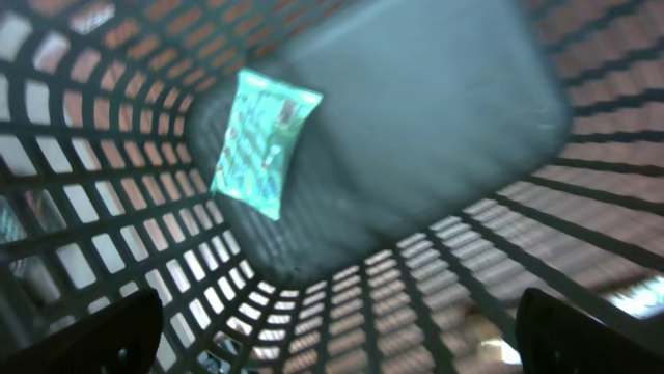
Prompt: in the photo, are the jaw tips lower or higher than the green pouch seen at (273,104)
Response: Lower

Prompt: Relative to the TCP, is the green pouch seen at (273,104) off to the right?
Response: No

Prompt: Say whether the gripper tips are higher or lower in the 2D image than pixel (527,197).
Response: Lower

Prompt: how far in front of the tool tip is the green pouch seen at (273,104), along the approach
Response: 0.270m

